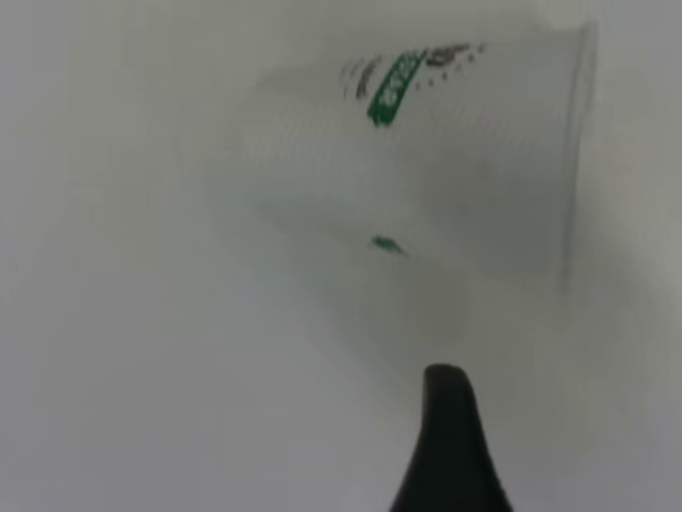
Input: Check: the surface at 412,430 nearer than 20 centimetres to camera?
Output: Nope
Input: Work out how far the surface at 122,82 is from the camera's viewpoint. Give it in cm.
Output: 33.0
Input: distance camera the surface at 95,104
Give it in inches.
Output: 13.2
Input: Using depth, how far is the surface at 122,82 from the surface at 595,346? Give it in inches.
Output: 10.3
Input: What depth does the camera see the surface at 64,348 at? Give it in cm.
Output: 36.6
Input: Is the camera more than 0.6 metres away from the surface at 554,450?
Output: Nope
